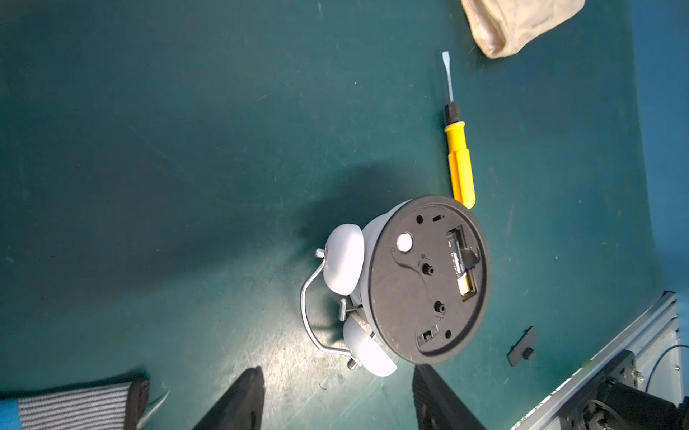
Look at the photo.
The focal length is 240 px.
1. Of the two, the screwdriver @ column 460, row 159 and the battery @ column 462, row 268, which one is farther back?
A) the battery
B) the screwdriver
B)
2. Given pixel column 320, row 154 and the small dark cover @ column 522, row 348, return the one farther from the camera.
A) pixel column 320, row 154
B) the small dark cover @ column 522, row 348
B)
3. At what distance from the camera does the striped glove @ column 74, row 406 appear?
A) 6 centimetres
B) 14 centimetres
B)
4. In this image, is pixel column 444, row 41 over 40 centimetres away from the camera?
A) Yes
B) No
B)
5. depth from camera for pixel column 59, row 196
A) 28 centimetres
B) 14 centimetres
B)
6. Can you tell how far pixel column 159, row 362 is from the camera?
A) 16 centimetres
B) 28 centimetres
A)
